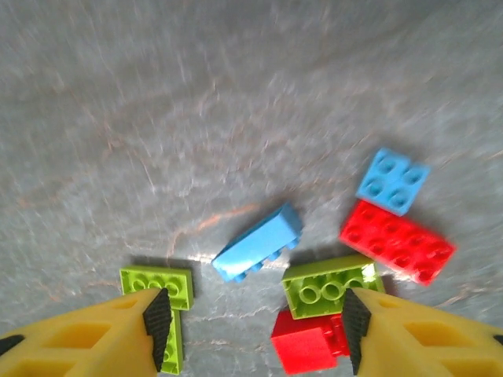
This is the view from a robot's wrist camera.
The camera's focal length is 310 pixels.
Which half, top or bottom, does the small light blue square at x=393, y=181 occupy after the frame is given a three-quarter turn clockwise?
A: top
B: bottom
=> A
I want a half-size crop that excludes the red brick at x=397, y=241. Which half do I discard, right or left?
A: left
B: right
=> B
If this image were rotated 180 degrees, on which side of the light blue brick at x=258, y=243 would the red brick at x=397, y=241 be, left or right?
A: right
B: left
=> B
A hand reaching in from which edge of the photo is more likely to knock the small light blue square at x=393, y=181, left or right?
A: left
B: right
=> B
